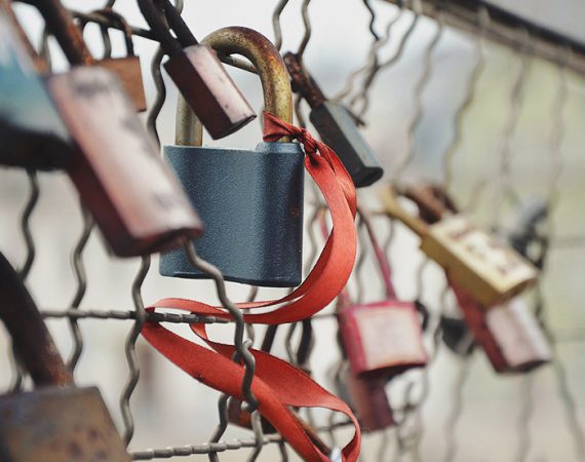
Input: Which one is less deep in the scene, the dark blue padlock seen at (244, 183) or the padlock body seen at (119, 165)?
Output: The padlock body
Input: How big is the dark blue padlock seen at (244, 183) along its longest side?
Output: Roughly 67 mm
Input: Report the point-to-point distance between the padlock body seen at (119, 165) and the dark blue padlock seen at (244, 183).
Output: Roughly 104 mm
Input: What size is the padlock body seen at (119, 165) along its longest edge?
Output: Roughly 39 mm
